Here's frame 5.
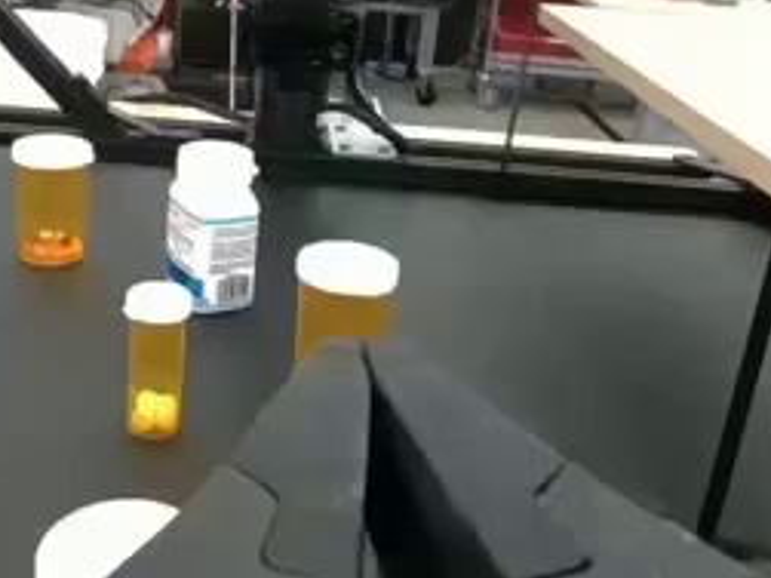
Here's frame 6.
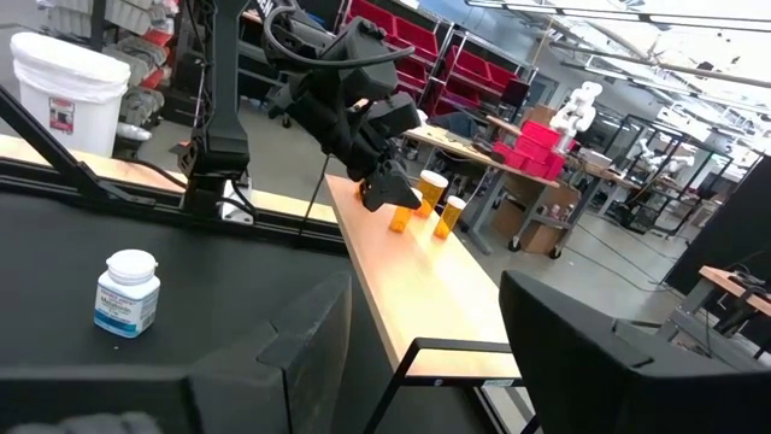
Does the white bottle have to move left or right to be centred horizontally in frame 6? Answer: Right
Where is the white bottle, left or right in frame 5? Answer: Left
